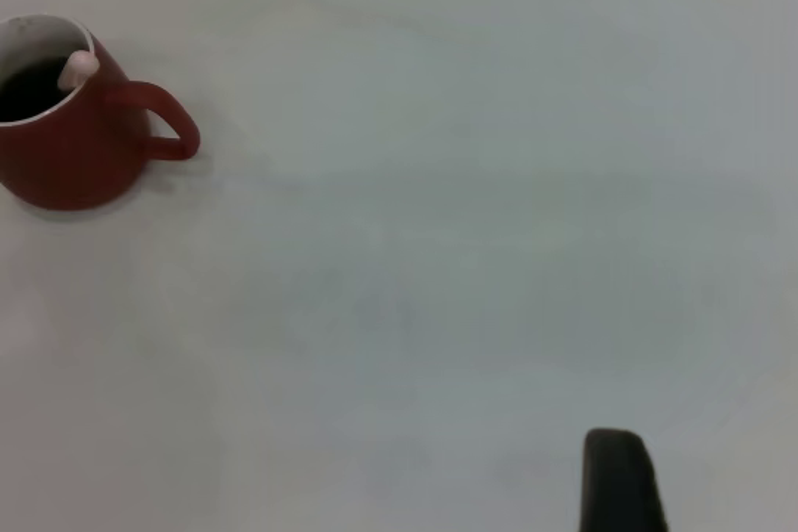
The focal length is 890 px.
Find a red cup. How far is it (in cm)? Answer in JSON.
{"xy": [69, 157], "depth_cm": 51.6}
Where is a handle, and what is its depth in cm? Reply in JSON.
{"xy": [138, 94], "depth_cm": 51.5}
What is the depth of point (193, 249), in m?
0.54
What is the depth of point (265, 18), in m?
0.62
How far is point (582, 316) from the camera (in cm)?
51.2
